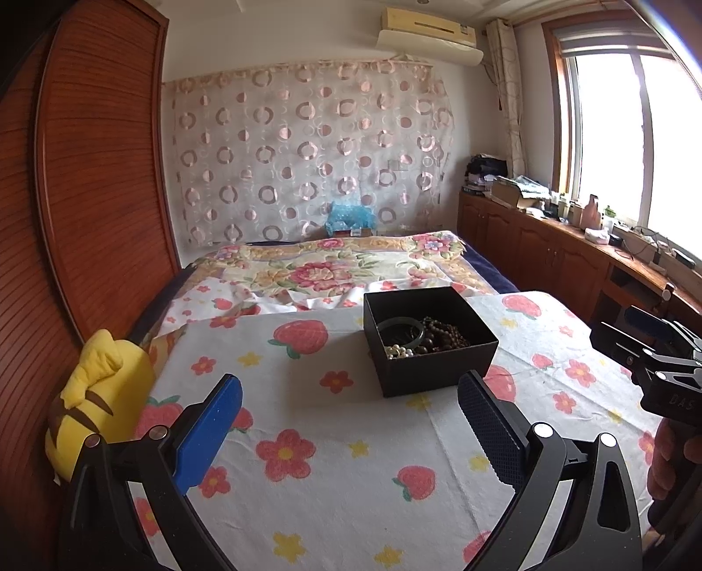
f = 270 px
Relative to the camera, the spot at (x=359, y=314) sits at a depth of 40.8 centimeters.
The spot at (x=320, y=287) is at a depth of 106.3 centimeters.
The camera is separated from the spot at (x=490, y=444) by 7.4 centimeters.
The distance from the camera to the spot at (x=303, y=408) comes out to 26.0 centimeters.
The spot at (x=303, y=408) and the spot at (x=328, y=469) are 7.5 centimeters apart.
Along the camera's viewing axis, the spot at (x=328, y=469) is 20.0 centimeters out.
